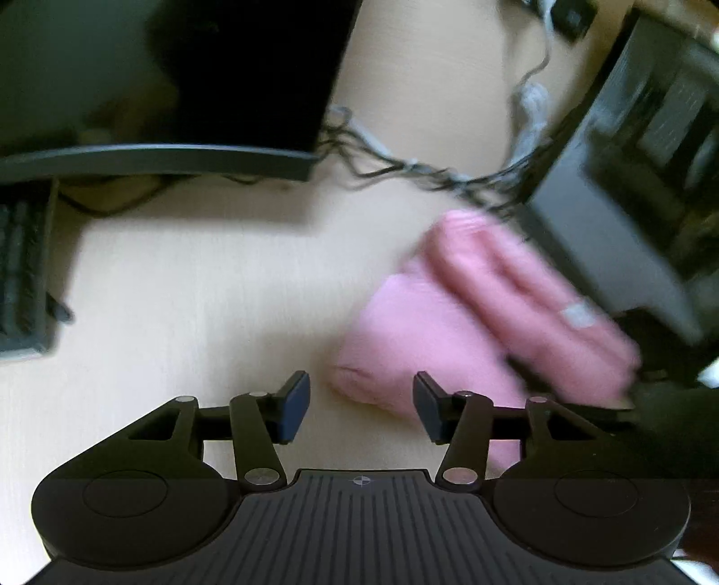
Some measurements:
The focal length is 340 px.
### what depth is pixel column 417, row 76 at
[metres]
0.341m

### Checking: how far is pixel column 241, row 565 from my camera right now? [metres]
0.037m

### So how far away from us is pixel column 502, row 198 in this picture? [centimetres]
41.3cm

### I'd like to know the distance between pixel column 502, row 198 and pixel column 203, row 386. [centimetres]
41.4cm

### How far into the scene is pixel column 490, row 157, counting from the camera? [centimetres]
44.7cm

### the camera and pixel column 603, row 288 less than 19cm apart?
no

